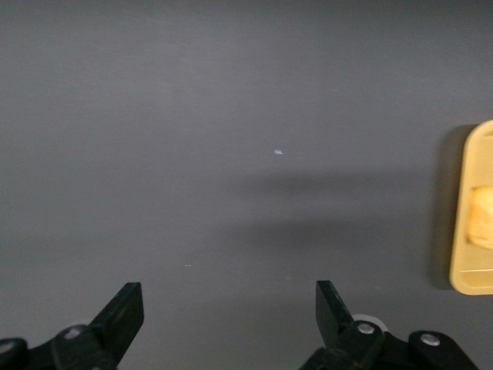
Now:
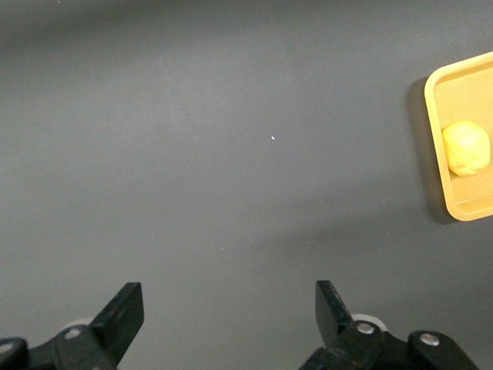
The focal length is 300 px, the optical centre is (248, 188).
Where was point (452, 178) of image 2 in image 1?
[467, 244]
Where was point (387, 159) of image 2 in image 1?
[401, 207]
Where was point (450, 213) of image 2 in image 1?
[450, 280]
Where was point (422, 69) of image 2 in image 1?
[471, 116]
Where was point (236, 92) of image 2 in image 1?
[248, 85]
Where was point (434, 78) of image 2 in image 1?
[484, 129]
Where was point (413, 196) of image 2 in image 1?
[416, 254]
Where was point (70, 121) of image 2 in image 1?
[27, 68]
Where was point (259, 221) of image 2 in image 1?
[238, 243]
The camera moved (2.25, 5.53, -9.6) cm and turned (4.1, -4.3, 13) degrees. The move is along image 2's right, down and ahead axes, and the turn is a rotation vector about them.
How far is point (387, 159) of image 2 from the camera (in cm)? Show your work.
Same point in image 1: (401, 207)
Lens distortion: small
Corrected for the turn = (401, 207) rotated by (-4.1, 4.3, -13) degrees = (434, 191)
Parallax in x = 434 - 387 = 47 px
Pixels from centre = 434 - 248 = 186 px
Depth = (focal length * move right - pixels from centre * move ahead) / parallax = (300 * 2.25 - 186 * (-9.6)) / 47 = (675 - (-1785.6)) / 47 = 2460.6 / 47 = 52.4 cm
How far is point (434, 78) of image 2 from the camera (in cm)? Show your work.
Same point in image 1: (484, 129)
Lens distortion: small
Corrected for the turn = (484, 129) rotated by (-4.1, 4.3, -13) degrees = (499, 92)
Parallax in x = 499 - 434 = 65 px
Pixels from centre = 499 - 248 = 251 px
Depth = (focal length * move right - pixels from centre * move ahead) / parallax = (300 * 2.25 - 251 * (-9.6)) / 65 = (675 - (-2409.6)) / 65 = 3084.6 / 65 = 47.5 cm
